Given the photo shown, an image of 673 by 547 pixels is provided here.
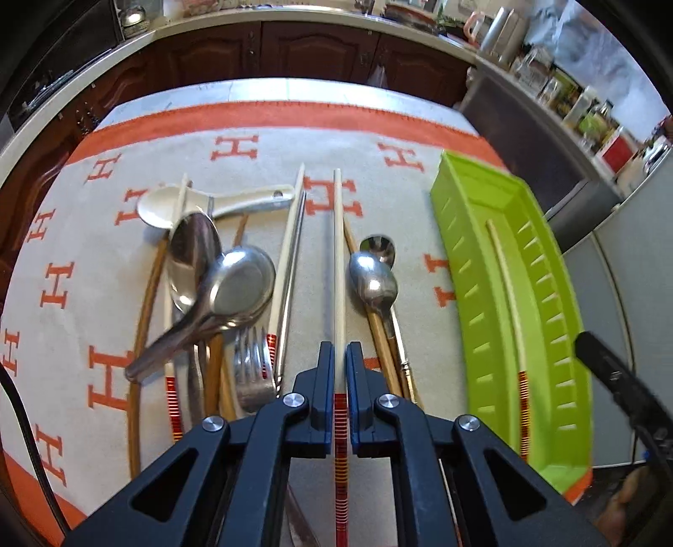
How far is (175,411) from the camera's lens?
0.372 feet

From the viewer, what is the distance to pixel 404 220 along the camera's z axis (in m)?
0.210

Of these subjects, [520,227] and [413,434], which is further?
[520,227]

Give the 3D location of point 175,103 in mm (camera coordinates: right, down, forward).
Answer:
(-238, -271, 257)

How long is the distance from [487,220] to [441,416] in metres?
0.194

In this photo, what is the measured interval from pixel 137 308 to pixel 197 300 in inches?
2.58

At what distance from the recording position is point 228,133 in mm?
227

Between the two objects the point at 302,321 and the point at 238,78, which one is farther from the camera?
the point at 238,78

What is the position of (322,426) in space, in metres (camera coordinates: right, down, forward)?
(-0.004, 0.044, 0.072)

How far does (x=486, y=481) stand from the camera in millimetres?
40

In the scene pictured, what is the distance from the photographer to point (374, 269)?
169mm

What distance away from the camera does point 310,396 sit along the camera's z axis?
0.275 ft

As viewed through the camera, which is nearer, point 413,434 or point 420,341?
point 413,434

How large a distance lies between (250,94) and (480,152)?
351mm

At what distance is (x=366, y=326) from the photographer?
0.542ft

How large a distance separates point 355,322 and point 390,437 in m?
0.101

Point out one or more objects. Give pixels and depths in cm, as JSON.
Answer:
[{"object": "white ceramic spoon", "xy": [218, 201], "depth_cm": 18.2}, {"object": "green tray", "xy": [475, 269], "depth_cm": 15.9}, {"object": "fork", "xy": [252, 362], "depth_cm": 13.0}]

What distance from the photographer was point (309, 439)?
6.7 cm
